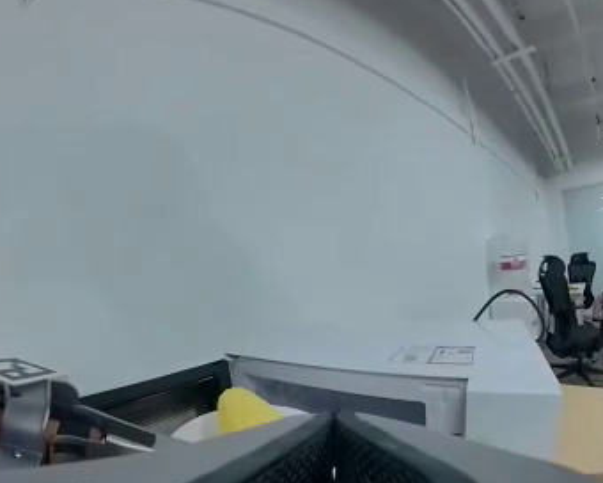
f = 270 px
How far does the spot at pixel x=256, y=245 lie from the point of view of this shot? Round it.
75 cm
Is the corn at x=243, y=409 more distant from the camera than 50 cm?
no
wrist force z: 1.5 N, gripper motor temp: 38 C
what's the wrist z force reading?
The wrist z force is 1.5 N.
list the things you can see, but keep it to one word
Microwave
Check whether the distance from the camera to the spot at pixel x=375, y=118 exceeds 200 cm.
no
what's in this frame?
A wrist camera view of a white microwave with its door open and a yellow object on a white dish at the opening, with office chairs in the background.
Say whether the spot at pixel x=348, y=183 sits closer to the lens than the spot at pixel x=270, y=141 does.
no
